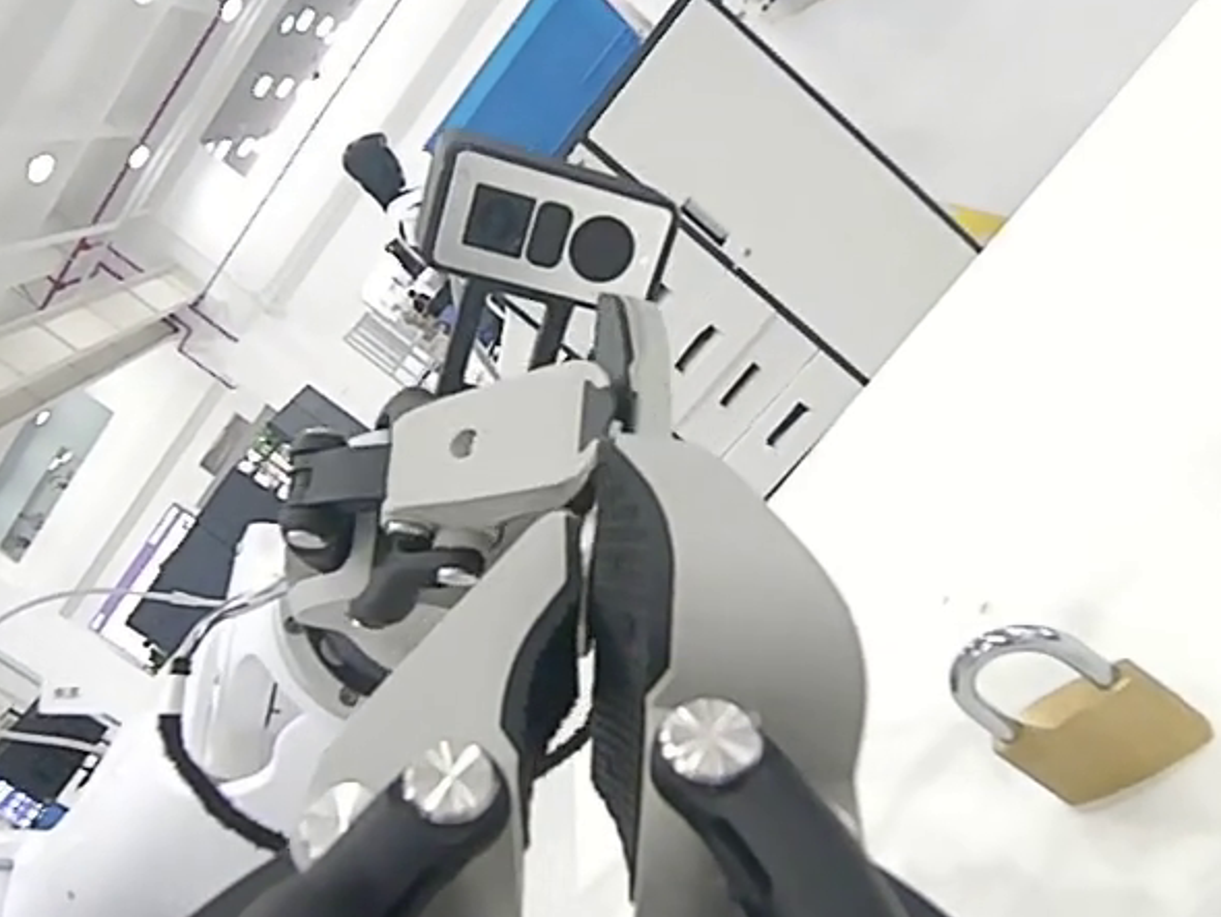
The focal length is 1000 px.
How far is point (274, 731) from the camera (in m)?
0.30
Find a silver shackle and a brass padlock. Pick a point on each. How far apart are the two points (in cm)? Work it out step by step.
Silver shackle: at (1060, 646), depth ≈ 26.3 cm
Brass padlock: at (1106, 729), depth ≈ 25.1 cm
Offset in the image plane ≈ 2.0 cm
Depth offset = 26.3 - 25.1 = 1.2 cm
Distance = sqrt(offset in the image plane^2 + depth offset^2) = sqrt(2.0^2 + 1.2^2) = 2.3 cm
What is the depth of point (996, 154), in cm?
240.9
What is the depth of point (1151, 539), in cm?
30.4
